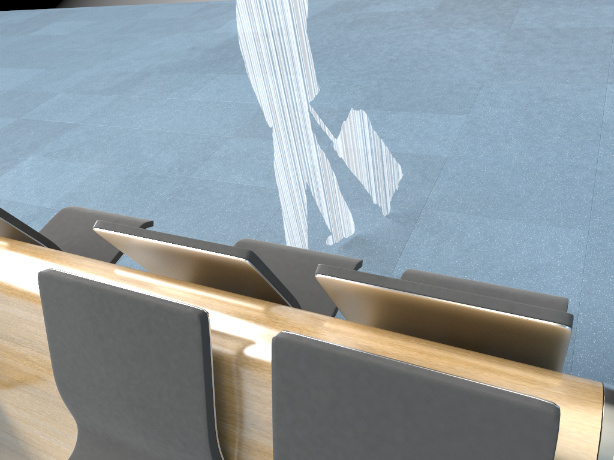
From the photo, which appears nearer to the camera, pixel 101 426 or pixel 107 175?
pixel 101 426

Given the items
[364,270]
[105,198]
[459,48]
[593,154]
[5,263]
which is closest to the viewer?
[5,263]

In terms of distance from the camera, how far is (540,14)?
173 inches

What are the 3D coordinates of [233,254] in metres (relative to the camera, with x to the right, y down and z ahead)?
(-0.17, 0.05, 1.20)

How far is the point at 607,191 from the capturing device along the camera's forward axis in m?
2.51

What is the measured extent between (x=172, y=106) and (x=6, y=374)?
9.67 feet

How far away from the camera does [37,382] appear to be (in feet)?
5.08

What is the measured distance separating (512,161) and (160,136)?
2.39m

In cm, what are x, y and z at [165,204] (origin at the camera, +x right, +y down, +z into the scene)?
(-82, -15, 309)

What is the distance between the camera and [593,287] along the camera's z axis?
2082 mm

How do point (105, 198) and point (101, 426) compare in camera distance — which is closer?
point (101, 426)

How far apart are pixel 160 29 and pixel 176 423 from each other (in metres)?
5.68

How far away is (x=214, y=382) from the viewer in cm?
119

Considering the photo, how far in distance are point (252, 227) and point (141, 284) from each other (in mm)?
1453

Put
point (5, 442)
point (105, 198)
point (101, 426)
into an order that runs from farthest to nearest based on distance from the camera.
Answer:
point (105, 198)
point (5, 442)
point (101, 426)

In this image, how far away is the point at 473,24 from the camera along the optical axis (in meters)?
4.48

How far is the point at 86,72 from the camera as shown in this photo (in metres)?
5.24

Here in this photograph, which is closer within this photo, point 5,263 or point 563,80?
point 5,263

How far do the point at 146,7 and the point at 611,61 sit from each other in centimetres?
564

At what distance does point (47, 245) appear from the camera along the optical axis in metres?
1.83

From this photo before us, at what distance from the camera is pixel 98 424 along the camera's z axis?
1375mm

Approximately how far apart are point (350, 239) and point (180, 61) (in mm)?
3276

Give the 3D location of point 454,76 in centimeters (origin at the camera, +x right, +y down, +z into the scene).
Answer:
(104, -109, 376)
